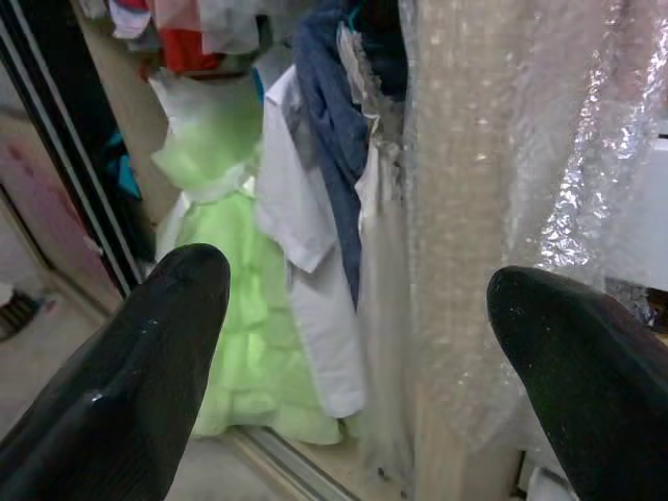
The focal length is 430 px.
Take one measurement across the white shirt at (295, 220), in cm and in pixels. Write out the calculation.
True size ≈ 39.4 cm
Opposite edges: (265, 102), (345, 415)
Size in the image = √((345 - 265)² + (415 - 102)²) = 323 px
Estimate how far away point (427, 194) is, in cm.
23.1
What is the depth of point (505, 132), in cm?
19.5
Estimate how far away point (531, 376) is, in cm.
8.5
